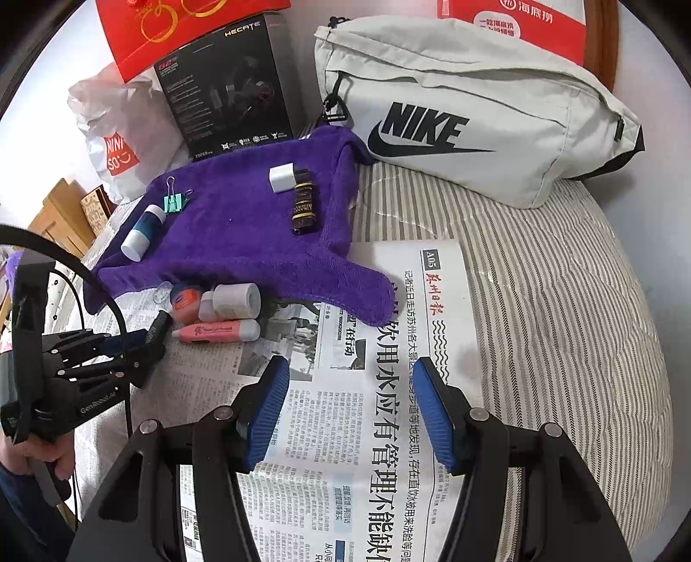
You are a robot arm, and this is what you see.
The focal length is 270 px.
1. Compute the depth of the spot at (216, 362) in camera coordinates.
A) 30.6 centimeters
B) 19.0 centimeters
B) 19.0 centimeters
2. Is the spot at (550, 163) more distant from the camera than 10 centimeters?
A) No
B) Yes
B) Yes
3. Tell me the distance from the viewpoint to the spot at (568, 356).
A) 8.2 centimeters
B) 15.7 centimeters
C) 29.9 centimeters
B) 15.7 centimeters
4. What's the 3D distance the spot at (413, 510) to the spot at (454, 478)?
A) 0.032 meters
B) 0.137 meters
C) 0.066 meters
A) 0.032 meters
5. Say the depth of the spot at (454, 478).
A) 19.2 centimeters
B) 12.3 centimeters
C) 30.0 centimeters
B) 12.3 centimeters
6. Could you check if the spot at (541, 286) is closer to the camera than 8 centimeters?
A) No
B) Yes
A) No
